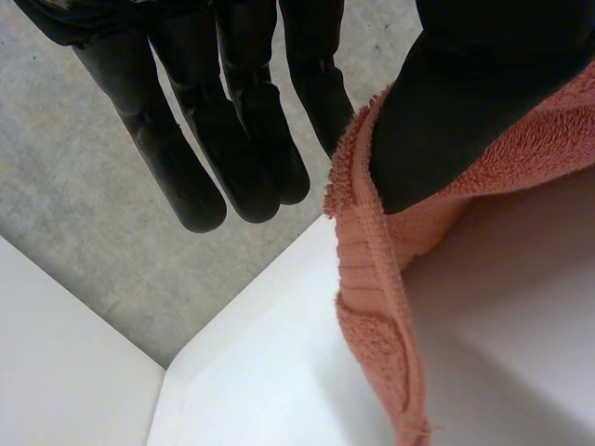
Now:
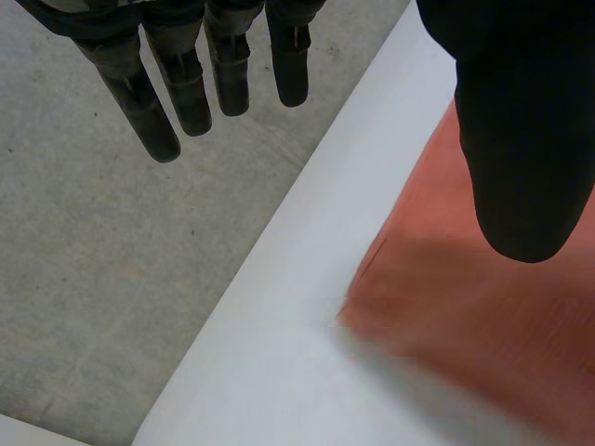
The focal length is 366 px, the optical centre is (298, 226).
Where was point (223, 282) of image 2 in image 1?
[285, 240]
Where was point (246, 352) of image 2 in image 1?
[301, 303]
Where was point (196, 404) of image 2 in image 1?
[243, 338]
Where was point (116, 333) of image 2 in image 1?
[182, 260]
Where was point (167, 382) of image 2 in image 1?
[214, 316]
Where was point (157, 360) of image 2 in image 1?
[210, 294]
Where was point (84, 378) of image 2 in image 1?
[147, 291]
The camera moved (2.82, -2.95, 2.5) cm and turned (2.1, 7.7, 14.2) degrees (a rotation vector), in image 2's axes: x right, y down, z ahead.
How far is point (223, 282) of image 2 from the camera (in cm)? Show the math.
Match in image 1: (285, 240)
Lens distortion: small
With the camera's turn undone = (285, 240) rotated by (-2.1, -7.7, -14.2) degrees = (241, 263)
Shift in y = 263 - 282 = -19 px
Pixels from centre = 263 - 226 = 37 px
Depth = (focal length × move down - pixels from centre × move ahead) / shift = (366 × (-2.95) - 37 × 2.5) / (-19) = (-1079.7 - 92.5) / (-19) = -1172.2 / (-19) = 61.7 cm
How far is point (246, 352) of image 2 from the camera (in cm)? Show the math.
Match in image 1: (301, 303)
Lens distortion: small
With the camera's turn undone = (301, 303) rotated by (-2.1, -7.7, -14.2) degrees = (273, 320)
Shift in y = 320 - 352 = -32 px
Pixels from centre = 320 - 226 = 94 px
Depth = (focal length × move down - pixels from centre × move ahead) / shift = (366 × (-2.95) - 94 × 2.5) / (-32) = (-1079.7 - 235) / (-32) = -1314.7 / (-32) = 41.1 cm
